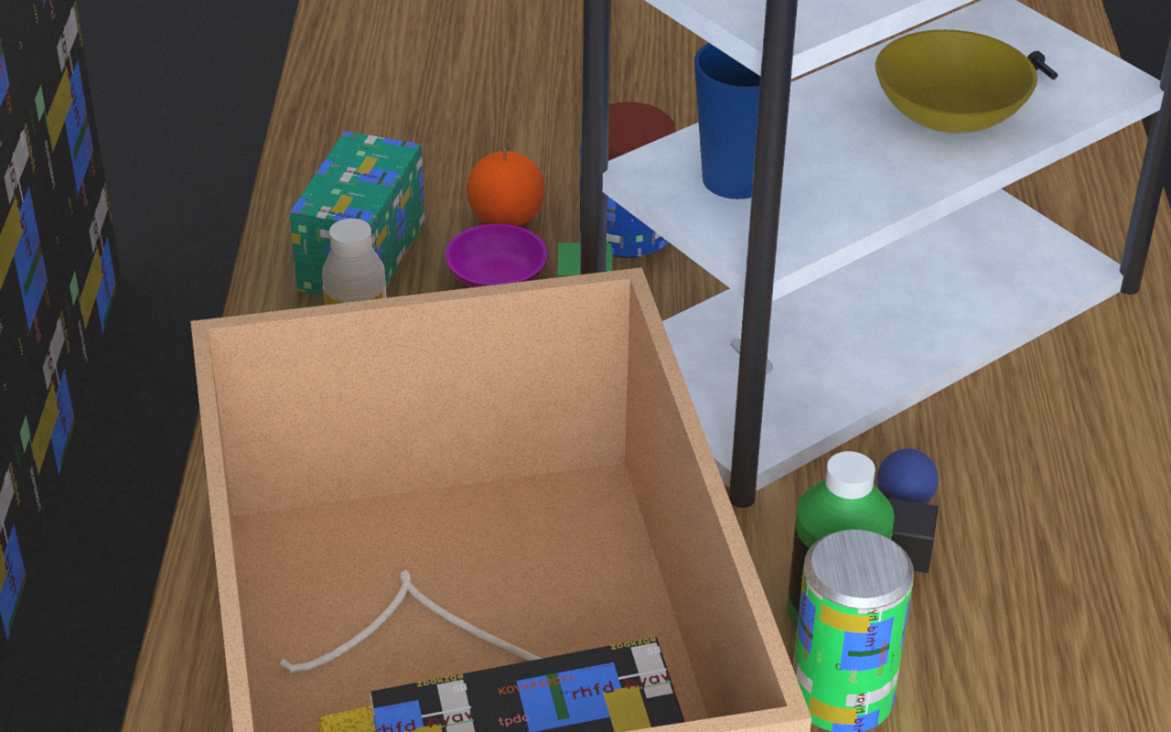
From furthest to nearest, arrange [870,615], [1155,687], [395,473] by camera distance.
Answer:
[395,473]
[1155,687]
[870,615]

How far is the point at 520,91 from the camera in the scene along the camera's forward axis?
6.202 ft

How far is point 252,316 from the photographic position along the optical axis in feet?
4.486

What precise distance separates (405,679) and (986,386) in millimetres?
513

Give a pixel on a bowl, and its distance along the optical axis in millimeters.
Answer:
(496, 255), 1694 millimeters

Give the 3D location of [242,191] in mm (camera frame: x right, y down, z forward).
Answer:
(-456, -232, 2801)

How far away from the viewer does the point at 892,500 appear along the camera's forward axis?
1438 mm

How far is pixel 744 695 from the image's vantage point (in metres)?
1.218

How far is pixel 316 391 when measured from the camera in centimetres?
140.8

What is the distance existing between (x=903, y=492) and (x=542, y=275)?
1.238 feet

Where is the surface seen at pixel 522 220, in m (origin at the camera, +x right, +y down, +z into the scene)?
(-0.051, -0.118, 1.710)

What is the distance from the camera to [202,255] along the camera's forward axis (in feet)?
8.833

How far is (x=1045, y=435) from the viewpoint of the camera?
1541 millimetres

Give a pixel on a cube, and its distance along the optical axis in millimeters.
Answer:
[915, 531], 1415 millimeters

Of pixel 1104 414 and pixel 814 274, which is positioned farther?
pixel 1104 414

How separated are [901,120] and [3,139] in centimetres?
102.2

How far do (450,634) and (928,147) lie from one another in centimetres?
48.2

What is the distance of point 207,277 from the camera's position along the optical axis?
2.657m

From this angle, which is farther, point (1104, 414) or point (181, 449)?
point (181, 449)
